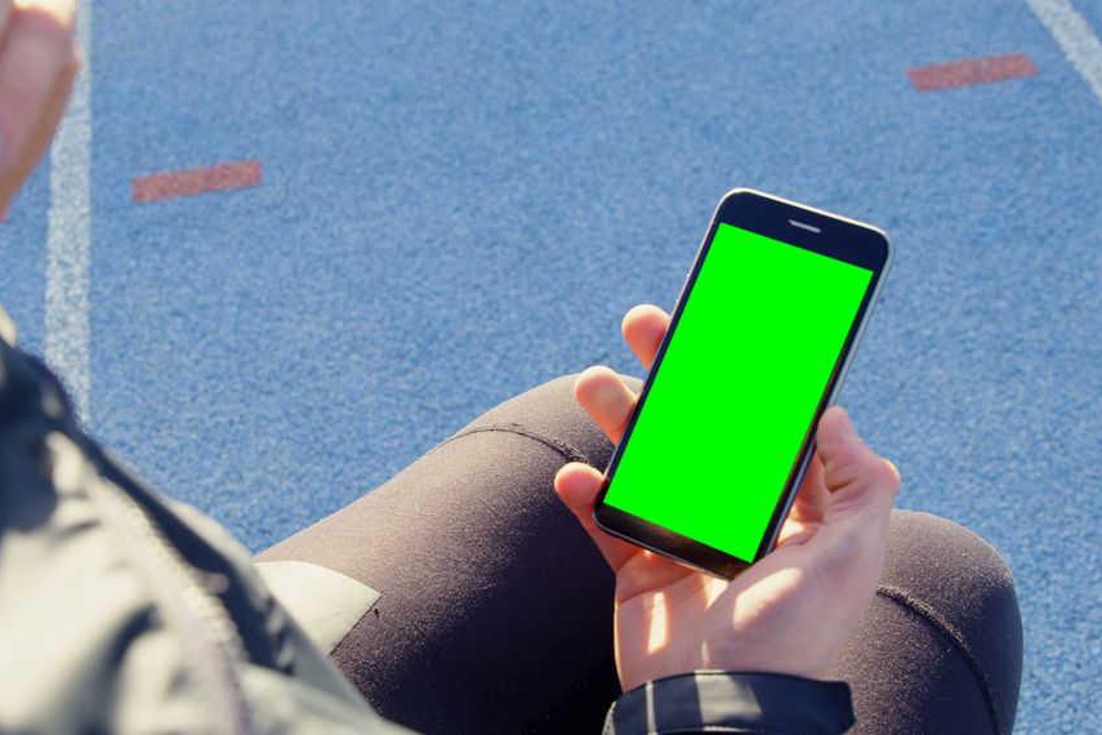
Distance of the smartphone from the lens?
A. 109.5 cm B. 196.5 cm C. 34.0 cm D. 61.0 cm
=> D
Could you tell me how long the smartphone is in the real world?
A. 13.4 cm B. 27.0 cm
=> A
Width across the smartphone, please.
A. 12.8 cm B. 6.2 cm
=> B
